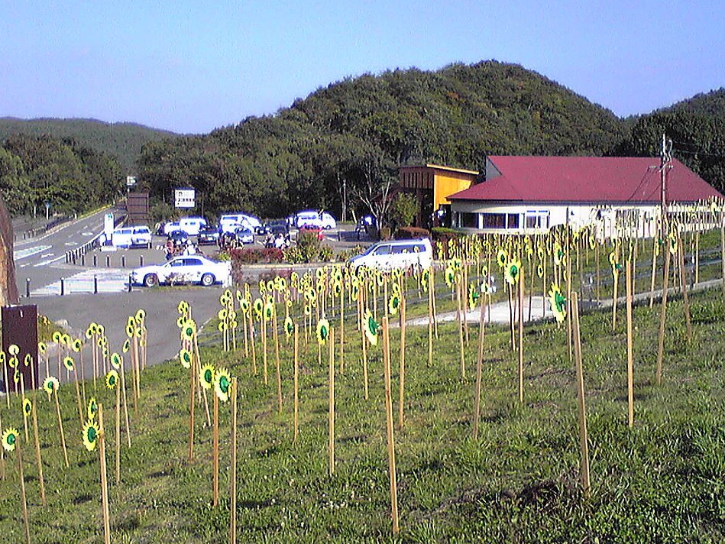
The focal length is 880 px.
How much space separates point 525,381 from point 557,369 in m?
0.41

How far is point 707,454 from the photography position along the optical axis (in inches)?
216

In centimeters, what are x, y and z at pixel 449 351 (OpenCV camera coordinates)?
(109, 100, 1112)

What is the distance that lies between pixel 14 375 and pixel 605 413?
859cm

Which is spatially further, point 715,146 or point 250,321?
point 715,146

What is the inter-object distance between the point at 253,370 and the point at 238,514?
537cm

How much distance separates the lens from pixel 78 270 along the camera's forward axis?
35.7 m

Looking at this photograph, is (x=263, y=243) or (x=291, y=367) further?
(x=263, y=243)

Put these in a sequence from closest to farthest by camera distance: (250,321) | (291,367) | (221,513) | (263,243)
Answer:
(221,513)
(291,367)
(250,321)
(263,243)

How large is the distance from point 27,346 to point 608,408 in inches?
393

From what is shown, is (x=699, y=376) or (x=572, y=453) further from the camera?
(x=699, y=376)

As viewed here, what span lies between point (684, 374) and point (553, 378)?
119 centimetres

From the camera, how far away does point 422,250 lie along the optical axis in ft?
99.5

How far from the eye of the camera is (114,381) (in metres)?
8.54

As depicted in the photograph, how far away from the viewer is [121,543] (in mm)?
6310

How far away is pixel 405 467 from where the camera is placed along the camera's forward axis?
6600 millimetres

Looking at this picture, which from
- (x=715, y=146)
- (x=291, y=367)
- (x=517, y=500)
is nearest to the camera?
(x=517, y=500)

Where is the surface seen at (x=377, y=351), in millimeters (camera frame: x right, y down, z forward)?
(196, 1069, 11987)

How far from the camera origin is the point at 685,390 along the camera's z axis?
23.0 feet

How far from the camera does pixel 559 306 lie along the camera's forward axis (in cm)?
712

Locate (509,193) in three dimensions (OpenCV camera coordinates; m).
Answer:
(7.61, -4.05, 45.48)

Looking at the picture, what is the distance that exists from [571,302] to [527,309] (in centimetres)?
850

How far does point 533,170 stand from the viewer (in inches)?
1893
